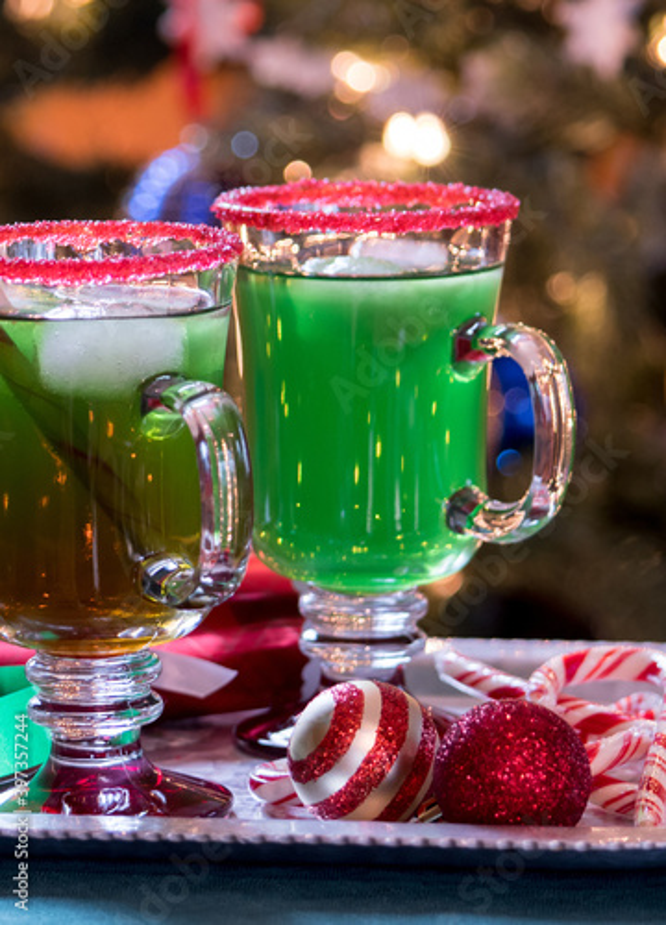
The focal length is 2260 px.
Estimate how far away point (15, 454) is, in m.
0.527
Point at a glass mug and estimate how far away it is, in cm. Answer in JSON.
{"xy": [380, 398], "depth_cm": 58.3}
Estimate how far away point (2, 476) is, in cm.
52.8
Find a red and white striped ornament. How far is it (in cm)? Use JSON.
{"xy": [363, 753], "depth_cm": 51.8}
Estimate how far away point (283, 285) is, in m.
0.583
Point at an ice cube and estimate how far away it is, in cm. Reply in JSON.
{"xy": [128, 302], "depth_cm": 51.9}
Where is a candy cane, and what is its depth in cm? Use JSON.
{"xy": [522, 689], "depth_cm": 58.7}
